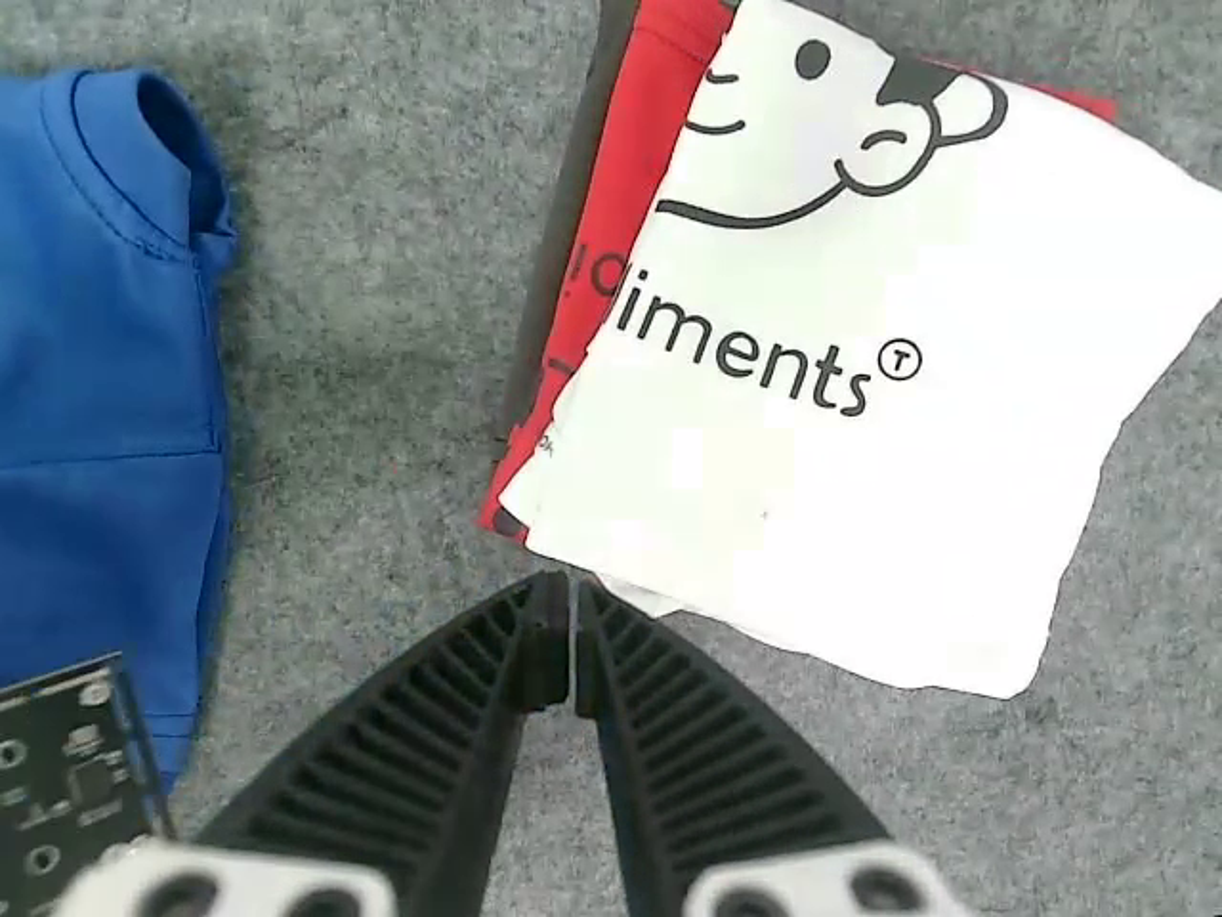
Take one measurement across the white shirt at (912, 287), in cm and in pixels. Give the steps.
Real span ≈ 15.9 cm
Opposite edges: (749, 631), (1010, 85)
Span in pixels = √((1010 - 749)² + (631 - 85)²) = 605 px
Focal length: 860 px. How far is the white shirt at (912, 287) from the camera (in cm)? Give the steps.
Distance = focal length · real span / span in pixels = 860 · 15.9 / 605 = 22.6 cm
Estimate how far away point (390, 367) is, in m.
0.268
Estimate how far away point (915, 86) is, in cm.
22.7
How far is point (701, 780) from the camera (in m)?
0.091
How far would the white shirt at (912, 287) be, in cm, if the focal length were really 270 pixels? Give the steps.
Distance = focal length · real span / span in pixels = 270 · 15.9 / 605 = 7.1 cm
